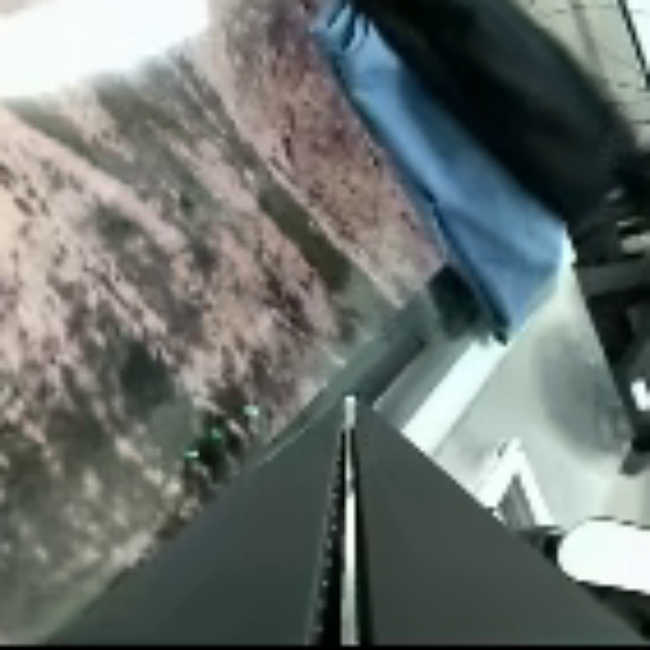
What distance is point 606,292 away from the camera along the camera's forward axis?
2169 mm

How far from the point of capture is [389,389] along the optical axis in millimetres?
877

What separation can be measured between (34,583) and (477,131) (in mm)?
629

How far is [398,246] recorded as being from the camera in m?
0.94

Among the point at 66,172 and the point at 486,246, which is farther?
the point at 486,246

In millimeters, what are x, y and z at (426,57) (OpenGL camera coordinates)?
(89, 235, -963)

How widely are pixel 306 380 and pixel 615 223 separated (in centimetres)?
169.4

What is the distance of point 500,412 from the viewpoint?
1.05 m

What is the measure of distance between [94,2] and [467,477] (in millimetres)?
515

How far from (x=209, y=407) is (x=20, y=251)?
0.533 feet

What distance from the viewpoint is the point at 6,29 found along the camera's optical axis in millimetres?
601

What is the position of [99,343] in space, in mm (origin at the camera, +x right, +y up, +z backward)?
(-124, -10, -611)

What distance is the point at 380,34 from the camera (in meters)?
0.94

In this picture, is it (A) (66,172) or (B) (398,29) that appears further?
(B) (398,29)

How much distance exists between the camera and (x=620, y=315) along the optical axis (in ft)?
7.13

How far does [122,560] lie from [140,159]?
0.784 ft

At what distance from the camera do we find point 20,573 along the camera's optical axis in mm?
535

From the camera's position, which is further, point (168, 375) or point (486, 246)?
point (486, 246)

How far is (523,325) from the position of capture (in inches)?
41.37

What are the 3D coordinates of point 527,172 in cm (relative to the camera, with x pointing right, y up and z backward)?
(19.0, 14.3, -103.2)

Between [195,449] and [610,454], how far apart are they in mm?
761
